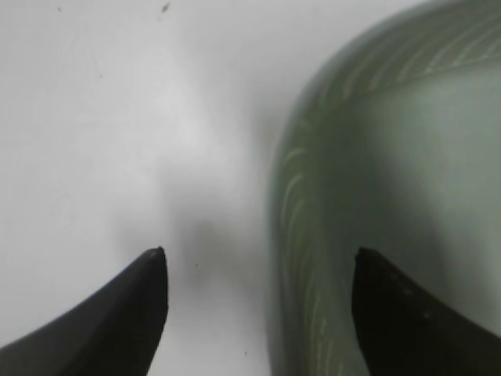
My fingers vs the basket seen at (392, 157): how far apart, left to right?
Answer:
5.8 cm to the right.
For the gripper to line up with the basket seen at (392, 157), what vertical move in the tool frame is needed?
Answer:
2.3 cm up in the wrist view.
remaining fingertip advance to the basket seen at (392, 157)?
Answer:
Approximately 6.0 cm.
